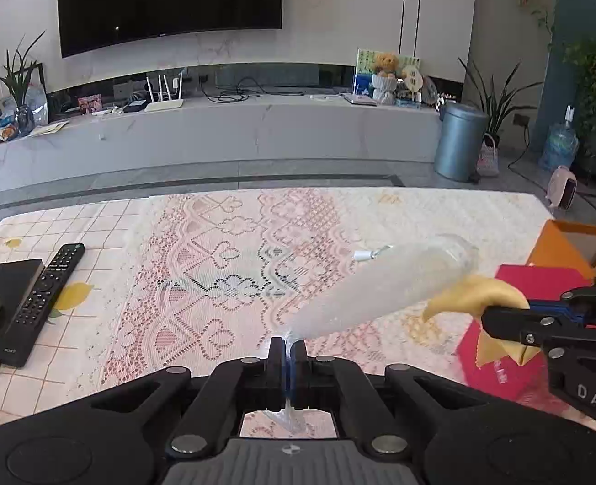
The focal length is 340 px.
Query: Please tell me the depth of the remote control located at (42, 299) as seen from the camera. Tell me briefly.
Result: Roughly 1.1 ft from the viewpoint.
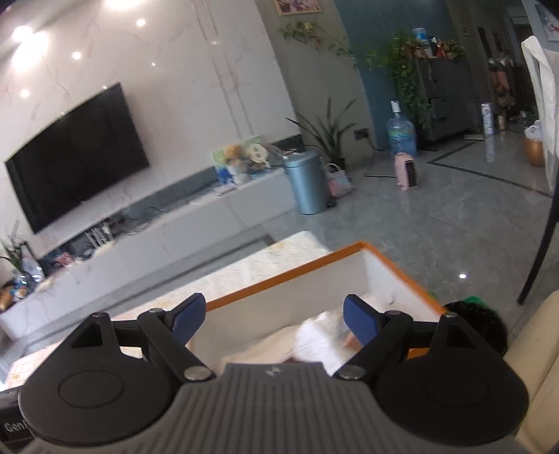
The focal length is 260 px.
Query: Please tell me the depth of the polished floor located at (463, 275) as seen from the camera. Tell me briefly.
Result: Roughly 2.8 ft from the viewpoint.
